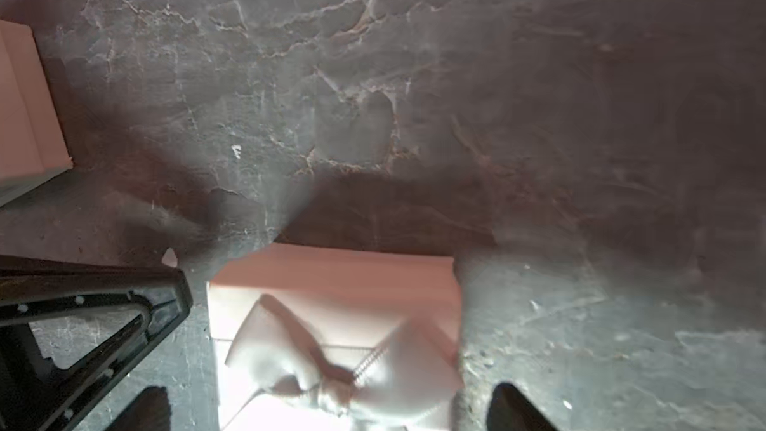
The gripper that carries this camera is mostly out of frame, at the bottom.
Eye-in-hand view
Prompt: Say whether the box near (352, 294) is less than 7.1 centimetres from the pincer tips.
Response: Yes.

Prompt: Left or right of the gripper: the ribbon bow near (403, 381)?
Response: Looks like right.

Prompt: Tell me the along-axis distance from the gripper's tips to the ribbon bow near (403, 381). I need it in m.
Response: 0.016 metres ahead.

